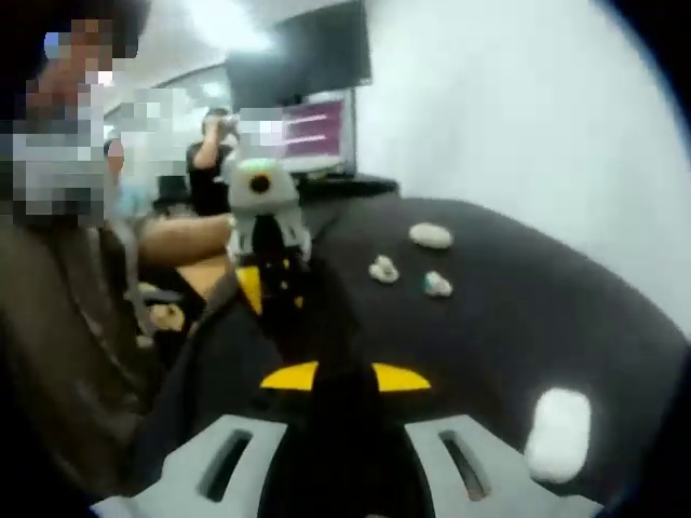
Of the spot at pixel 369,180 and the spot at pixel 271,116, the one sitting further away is the spot at pixel 369,180.
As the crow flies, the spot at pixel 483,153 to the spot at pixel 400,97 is 75 cm.
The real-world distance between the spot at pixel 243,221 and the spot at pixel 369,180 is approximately 121 cm.
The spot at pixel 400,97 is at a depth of 106 cm.
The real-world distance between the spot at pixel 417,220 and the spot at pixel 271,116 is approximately 72 cm.
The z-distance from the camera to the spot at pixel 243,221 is 24 cm.
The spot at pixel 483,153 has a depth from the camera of 61 cm.
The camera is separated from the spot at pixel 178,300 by 44 cm.
